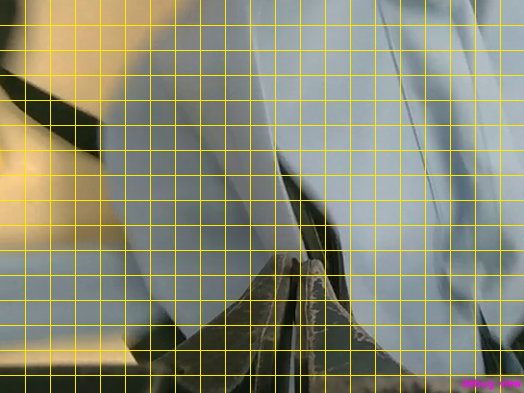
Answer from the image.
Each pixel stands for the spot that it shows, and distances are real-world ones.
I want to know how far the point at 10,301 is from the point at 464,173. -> The distance from the point at 10,301 to the point at 464,173 is 10.5 inches.
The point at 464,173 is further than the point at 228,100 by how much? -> Taking the point at 228,100 as the reference, the point at 464,173 is farther away by 4.3 inches.
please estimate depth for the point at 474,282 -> Along the camera's viewing axis, the point at 474,282 is 13.1 inches out.
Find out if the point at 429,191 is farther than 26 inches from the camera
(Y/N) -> N.
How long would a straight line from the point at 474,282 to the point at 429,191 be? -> The distance from the point at 474,282 to the point at 429,191 is 3.0 inches.
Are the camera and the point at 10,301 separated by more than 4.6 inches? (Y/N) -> Y.
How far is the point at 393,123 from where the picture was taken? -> By my estimate, the point at 393,123 is 11.4 inches from the camera.
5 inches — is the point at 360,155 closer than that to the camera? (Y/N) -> N.
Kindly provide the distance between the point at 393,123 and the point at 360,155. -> The distance from the point at 393,123 to the point at 360,155 is 1.2 inches.
